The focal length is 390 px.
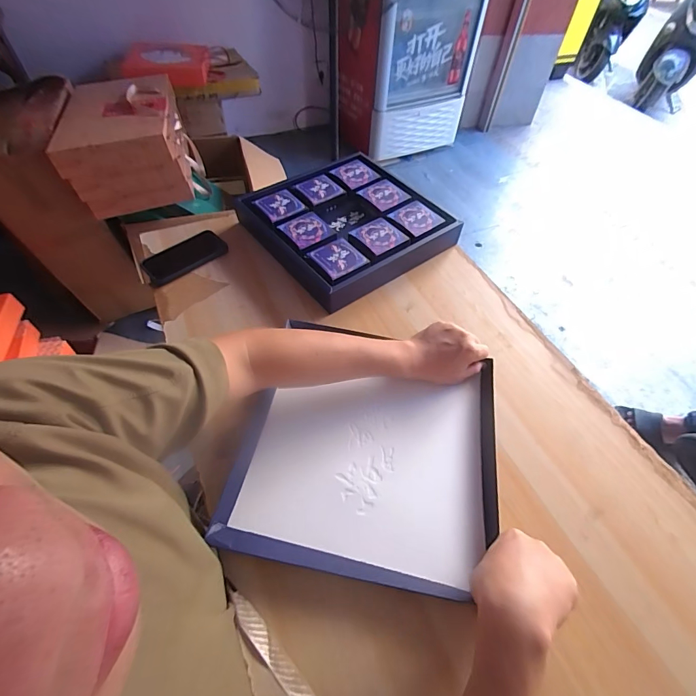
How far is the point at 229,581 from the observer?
45.4 cm

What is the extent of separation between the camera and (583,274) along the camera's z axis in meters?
2.01

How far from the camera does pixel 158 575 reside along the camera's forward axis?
31.0 cm

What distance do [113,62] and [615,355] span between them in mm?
2750

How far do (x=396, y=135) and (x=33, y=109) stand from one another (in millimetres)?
1948

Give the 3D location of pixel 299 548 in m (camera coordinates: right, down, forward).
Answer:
(-0.058, 0.237, 0.464)

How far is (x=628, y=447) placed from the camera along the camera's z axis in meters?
0.58

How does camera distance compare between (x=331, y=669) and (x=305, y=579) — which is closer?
(x=331, y=669)

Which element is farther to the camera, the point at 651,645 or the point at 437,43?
the point at 437,43

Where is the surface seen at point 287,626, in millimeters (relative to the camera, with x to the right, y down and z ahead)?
(-68, 312, 439)

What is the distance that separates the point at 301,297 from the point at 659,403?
1.62 metres

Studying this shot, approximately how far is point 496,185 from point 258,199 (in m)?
2.25

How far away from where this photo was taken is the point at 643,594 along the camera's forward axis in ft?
1.51

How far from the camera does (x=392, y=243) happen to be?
0.76 meters

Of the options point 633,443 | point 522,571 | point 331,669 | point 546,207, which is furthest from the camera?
point 546,207

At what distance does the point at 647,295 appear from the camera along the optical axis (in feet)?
6.67

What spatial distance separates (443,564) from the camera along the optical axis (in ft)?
1.55

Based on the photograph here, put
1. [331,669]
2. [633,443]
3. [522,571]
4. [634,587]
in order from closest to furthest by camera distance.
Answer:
[522,571] → [331,669] → [634,587] → [633,443]

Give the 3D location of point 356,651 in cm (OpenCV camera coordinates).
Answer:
(1.0, 32.9, 42.5)

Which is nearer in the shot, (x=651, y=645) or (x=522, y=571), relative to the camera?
(x=522, y=571)

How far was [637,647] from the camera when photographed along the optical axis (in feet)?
1.42

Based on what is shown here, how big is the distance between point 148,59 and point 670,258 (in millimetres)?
2954

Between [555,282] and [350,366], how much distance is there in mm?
1787
